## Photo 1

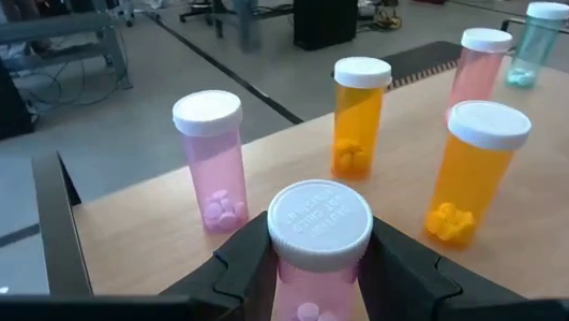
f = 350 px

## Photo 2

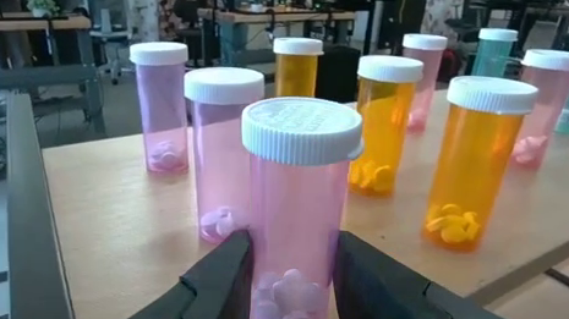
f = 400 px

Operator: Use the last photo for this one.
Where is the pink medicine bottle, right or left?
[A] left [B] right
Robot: A
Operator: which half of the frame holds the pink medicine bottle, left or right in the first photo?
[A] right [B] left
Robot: A
